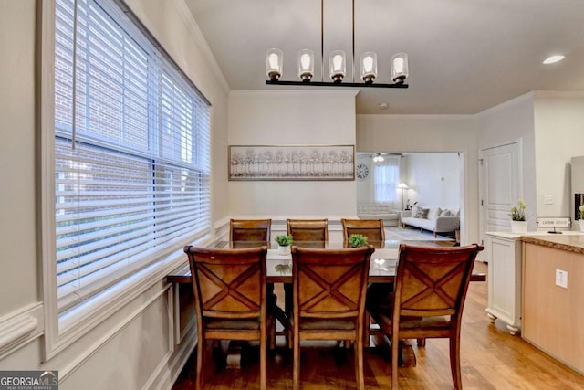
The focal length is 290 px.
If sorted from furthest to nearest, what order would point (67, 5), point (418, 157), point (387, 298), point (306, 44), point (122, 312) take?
1. point (418, 157)
2. point (306, 44)
3. point (387, 298)
4. point (122, 312)
5. point (67, 5)

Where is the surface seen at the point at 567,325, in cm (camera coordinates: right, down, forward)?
(199, 94, 207)

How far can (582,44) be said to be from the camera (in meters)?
2.67

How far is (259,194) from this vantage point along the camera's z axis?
12.9ft

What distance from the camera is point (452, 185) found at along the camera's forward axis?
7.91m

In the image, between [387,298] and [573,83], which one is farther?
[573,83]

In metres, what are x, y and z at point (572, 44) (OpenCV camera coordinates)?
(2.61, -1.40, 2.67)

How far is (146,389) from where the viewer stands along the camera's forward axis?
1.58 m

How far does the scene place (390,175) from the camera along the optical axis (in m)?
10.6

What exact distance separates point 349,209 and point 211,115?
2.13 meters

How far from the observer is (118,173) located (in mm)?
1402

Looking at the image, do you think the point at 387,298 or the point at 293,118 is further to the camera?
the point at 293,118

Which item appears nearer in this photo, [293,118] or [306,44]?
[306,44]

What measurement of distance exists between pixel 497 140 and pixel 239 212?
4.29 m

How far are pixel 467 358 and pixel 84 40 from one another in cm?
305

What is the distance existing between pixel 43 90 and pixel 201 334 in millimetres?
1398

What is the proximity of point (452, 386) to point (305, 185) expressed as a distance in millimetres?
2623

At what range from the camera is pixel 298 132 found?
3889 mm

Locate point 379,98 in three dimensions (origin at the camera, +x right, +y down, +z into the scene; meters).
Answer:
(1.27, -1.40, 4.16)

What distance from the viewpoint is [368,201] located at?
10.6 meters

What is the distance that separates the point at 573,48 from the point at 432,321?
9.96ft

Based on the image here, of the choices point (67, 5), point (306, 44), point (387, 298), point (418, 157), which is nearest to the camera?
point (67, 5)

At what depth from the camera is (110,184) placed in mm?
1327
